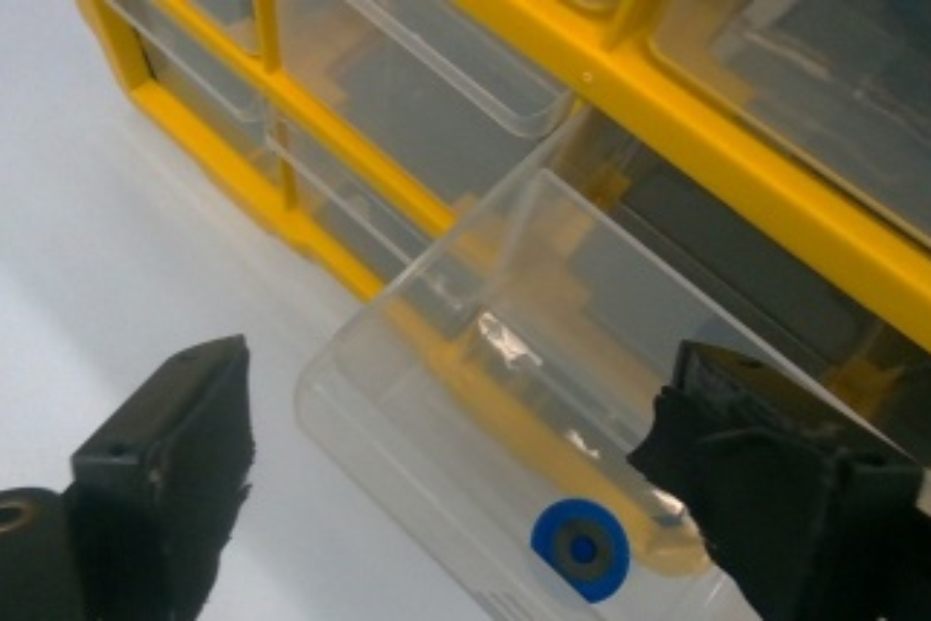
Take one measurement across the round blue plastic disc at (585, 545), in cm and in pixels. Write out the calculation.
Actual size ≈ 2.9 cm
Edges: (548, 507), (621, 581)
Size in the image = sqrt((621 - 548)^2 + (581 - 507)^2) = 104 px
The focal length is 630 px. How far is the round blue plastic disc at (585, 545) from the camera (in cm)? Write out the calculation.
Distance from the camera = focal length * actual size / size in the image = 630 * 2.9 / 104 = 17.6 cm
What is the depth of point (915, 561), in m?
0.067
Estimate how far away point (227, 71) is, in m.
0.264
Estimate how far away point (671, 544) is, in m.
0.274
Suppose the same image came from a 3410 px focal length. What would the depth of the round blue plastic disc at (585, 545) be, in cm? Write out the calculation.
Distance from the camera = focal length * actual size / size in the image = 3410 * 2.9 / 104 = 95.1 cm
